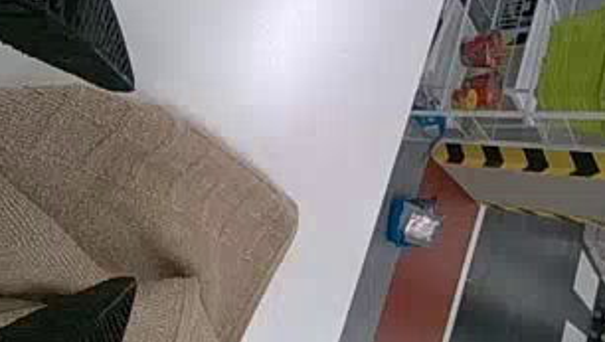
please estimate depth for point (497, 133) 2028 millimetres from the camera.
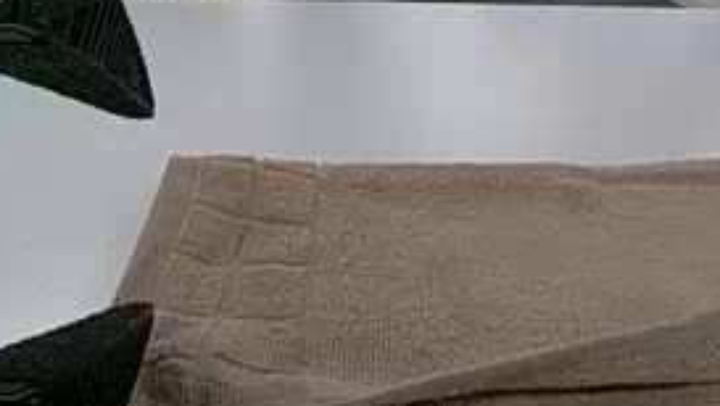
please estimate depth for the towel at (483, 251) 263 millimetres from the camera.
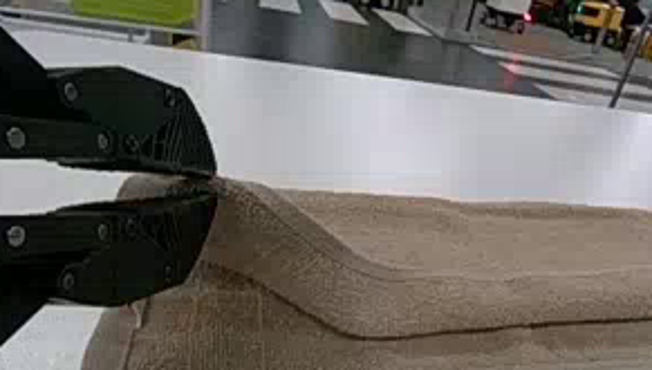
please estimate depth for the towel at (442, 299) 252 millimetres from the camera.
